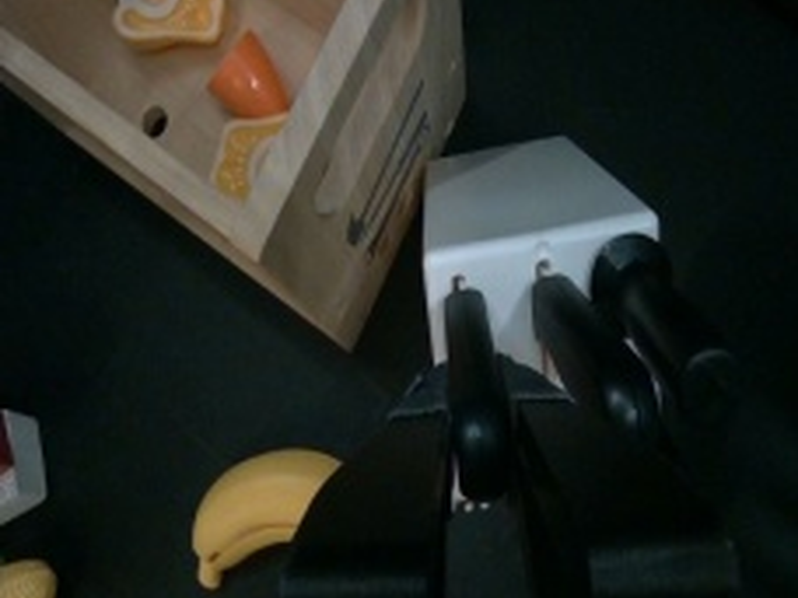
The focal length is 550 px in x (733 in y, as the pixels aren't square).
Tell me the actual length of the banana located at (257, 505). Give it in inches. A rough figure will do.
3 in
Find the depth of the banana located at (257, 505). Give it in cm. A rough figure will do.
25 cm
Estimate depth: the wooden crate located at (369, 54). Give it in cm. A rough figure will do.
19 cm
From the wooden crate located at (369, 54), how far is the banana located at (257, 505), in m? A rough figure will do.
0.16 m
